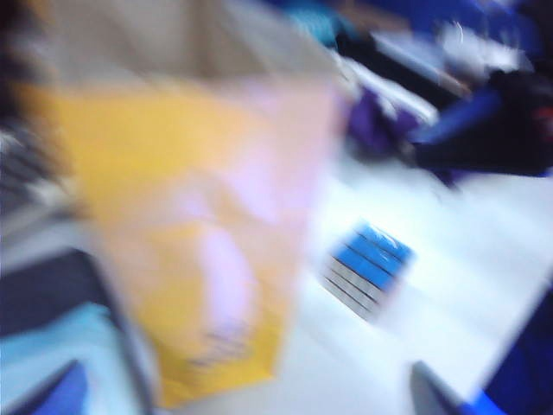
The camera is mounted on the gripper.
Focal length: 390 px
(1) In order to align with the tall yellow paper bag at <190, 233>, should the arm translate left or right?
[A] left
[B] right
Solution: [A]
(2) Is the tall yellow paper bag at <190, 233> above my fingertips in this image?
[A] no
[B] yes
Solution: [B]
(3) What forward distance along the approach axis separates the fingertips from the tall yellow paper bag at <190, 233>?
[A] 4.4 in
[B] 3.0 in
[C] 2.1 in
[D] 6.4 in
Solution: [B]
